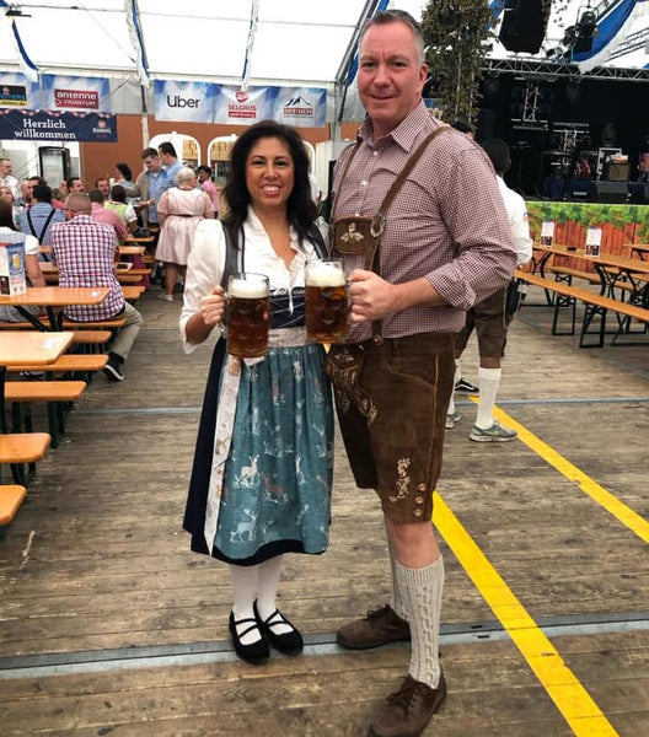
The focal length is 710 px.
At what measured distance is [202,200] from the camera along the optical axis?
316 inches

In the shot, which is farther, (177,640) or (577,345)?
(577,345)

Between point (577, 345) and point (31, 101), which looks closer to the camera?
point (577, 345)

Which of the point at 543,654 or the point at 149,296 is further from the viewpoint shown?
the point at 149,296

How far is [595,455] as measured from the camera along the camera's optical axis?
3.87m

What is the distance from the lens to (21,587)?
248 cm

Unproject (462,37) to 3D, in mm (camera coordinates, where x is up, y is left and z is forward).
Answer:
(3953, -1650, 8430)

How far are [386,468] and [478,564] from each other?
115 centimetres

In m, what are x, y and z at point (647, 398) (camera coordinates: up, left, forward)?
(-0.21, -2.27, 4.96)

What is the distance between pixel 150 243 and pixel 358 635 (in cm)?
842

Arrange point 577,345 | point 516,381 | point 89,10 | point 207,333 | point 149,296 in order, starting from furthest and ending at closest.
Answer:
1. point 89,10
2. point 149,296
3. point 577,345
4. point 516,381
5. point 207,333

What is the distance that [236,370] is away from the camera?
1855 millimetres

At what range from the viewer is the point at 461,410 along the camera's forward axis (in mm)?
4590

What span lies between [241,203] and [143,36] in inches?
489

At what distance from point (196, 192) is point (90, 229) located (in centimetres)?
342

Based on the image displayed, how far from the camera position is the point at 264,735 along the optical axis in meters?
1.84

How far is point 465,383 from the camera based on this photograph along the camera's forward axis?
16.7ft

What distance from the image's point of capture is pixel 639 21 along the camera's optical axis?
13.1m

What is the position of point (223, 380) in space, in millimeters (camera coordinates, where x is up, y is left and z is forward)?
(-31, 273, 1900)

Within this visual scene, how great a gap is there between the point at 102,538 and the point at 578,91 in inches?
642

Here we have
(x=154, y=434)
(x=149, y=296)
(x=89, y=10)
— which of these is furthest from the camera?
(x=89, y=10)

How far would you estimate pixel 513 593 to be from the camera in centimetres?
250

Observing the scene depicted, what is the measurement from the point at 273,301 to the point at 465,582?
1364 mm
